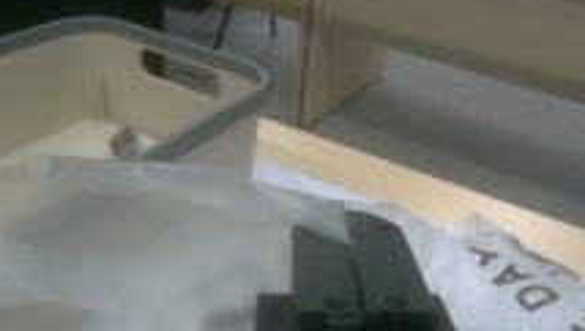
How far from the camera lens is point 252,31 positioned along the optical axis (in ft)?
8.781

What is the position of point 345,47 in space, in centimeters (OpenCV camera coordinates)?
(17.8, -38.9, 203.9)

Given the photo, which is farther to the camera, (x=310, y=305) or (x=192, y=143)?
(x=192, y=143)

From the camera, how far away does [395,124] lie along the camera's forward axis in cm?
209.7

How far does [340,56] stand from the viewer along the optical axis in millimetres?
2020

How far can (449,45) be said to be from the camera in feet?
5.385

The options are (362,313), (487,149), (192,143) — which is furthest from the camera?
(487,149)

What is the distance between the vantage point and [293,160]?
51.6cm

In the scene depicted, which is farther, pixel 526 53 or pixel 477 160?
pixel 477 160

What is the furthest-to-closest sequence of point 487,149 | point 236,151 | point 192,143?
point 487,149 → point 236,151 → point 192,143

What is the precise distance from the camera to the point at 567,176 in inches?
75.07

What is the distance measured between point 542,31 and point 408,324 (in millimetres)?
1590

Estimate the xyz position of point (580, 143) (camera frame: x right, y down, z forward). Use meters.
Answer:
(1.013, -0.074, 2.104)

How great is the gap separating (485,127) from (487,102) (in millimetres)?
213

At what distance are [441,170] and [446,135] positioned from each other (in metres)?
0.243

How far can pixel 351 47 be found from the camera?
206.8 centimetres

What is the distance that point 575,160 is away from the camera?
78.83 inches

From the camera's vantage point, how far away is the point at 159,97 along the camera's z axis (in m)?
0.487

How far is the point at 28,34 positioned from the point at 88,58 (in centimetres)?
5.6

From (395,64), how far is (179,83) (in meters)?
2.165

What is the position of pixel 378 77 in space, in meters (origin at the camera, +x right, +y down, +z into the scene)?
(0.341, -0.341, 2.400)

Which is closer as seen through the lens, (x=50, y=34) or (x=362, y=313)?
(x=362, y=313)

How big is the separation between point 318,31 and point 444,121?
61.6 centimetres
